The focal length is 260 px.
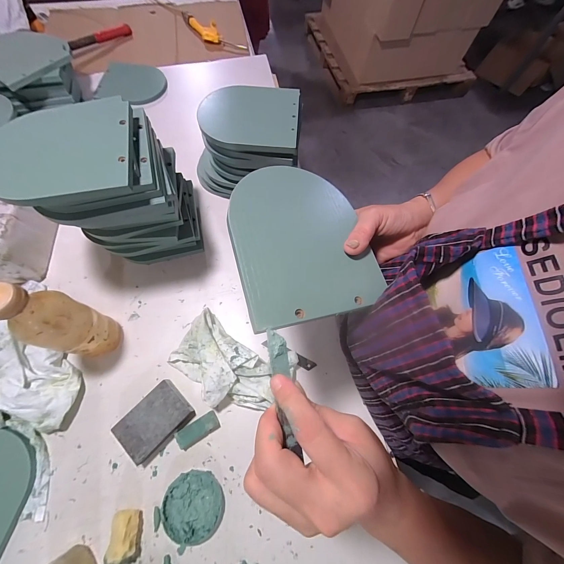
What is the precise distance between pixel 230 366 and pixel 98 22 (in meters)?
1.337

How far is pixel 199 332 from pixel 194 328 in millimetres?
32

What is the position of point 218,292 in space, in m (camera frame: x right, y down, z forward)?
(-0.122, 0.021, 0.504)

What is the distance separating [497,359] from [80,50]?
1.224 metres

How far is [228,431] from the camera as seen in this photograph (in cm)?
41.8

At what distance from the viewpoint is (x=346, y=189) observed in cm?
184.6

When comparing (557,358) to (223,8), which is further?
(223,8)

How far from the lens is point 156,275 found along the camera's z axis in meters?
0.523

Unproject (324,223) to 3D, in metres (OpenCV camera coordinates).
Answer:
(0.048, -0.067, 0.294)

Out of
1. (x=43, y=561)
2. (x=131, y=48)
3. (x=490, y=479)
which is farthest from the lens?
(x=131, y=48)

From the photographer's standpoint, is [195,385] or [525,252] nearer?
[525,252]

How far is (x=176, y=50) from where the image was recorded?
893mm

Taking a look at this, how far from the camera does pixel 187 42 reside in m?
0.884

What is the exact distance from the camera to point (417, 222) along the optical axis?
0.298 m

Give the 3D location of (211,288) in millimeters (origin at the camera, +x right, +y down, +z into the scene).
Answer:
(-138, 13, 507)

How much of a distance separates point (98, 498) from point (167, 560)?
0.425 feet

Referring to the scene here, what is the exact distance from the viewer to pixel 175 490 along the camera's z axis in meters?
0.375

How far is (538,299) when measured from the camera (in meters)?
0.188

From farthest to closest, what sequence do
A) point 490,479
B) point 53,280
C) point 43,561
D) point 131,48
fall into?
1. point 131,48
2. point 53,280
3. point 43,561
4. point 490,479

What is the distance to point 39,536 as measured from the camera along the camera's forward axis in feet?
1.186

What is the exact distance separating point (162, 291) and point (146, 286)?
1.35 inches

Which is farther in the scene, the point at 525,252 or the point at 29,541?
the point at 29,541

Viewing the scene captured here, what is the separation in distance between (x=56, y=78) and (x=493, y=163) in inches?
34.24
